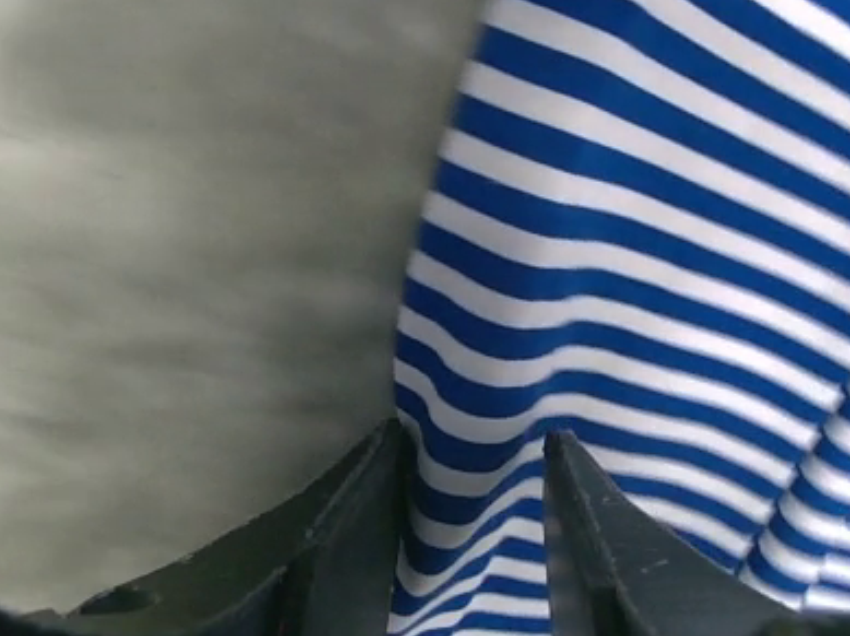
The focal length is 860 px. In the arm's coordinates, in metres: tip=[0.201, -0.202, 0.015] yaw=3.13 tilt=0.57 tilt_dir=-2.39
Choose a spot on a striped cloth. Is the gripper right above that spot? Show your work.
Striped cloth: at (824, 151)
Where the gripper would land: (469, 446)
Error right in the image ≈ 0.067 m
Error up in the image ≈ 0.045 m
Image right, in the arm's axes = (cos(yaw), sin(yaw)) = (cos(3.13), sin(3.13)) = (-1.000, 0.012)
Image up, in the arm's axes = (-sin(yaw), cos(yaw)) = (-0.012, -1.000)
Move = error right × image right + error up × image up = 0.067 × (-1.000, 0.012) + 0.045 × (-0.012, -1.000) = (-0.068, -0.044) m
New position = tip + move = (0.201, -0.202) + (-0.068, -0.044) = (0.133, -0.246) m
Distance to move = √((-0.068)² + (-0.044)²) = 0.081 m
Lined up (within 0.02 m)? 0.081 ≥ 0.02, so no
